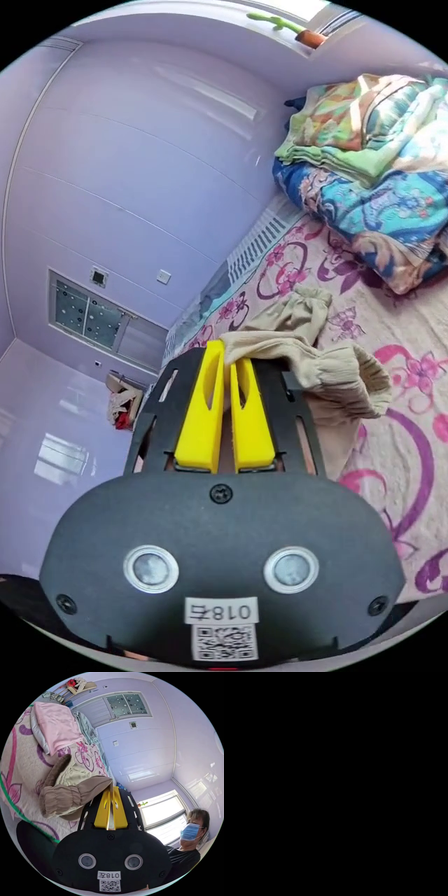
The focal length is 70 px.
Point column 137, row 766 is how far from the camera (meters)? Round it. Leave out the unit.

1.7

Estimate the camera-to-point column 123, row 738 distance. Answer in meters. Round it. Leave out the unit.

1.2

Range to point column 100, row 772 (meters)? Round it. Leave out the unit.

0.8

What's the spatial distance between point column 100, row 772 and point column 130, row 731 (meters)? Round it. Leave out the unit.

1.2

